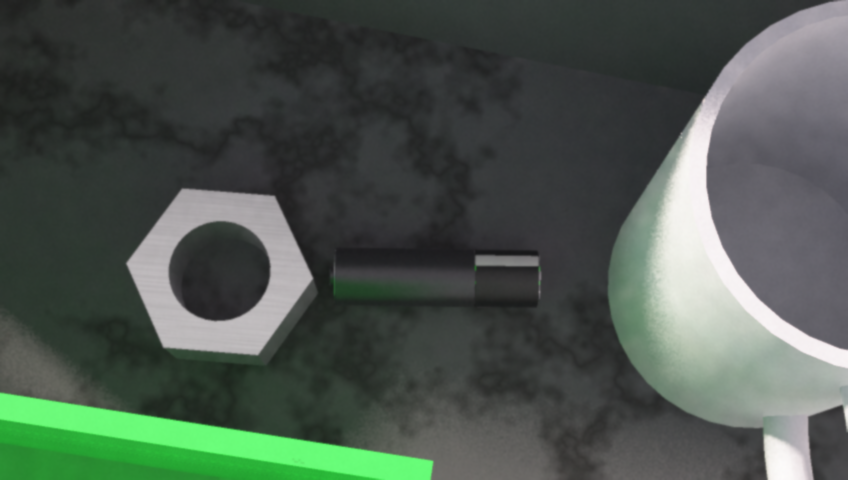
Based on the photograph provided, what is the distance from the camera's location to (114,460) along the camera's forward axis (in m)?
0.355

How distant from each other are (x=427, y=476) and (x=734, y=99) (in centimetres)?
11.1

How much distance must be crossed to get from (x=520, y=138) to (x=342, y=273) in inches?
2.38

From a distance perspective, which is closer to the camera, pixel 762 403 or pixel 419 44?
pixel 762 403

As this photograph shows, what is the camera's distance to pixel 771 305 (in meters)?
0.366

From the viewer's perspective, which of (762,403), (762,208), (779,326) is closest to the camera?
(779,326)

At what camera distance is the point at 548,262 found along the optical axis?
14.62 inches

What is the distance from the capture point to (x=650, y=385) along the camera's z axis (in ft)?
1.198

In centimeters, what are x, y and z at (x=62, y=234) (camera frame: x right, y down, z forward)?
(-9.1, -0.1, 37.2)

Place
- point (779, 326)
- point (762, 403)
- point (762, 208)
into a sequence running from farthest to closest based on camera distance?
point (762, 208)
point (762, 403)
point (779, 326)

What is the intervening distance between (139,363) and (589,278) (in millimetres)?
114

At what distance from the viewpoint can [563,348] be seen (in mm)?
367

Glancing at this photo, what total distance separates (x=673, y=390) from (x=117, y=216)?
14.5 cm

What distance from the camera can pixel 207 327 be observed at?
1.136 ft

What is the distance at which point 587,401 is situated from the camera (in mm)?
364

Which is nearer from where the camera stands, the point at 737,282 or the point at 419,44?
the point at 737,282

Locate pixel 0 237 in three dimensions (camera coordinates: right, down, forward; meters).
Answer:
(-0.107, -0.001, 0.371)

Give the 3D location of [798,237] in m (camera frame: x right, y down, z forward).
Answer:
(0.094, -0.001, 0.369)

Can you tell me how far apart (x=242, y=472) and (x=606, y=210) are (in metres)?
0.123

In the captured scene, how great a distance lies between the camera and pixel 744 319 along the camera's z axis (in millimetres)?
264

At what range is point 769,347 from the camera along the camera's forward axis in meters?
0.267

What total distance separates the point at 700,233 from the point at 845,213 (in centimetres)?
12.3

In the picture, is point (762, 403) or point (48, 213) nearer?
point (762, 403)
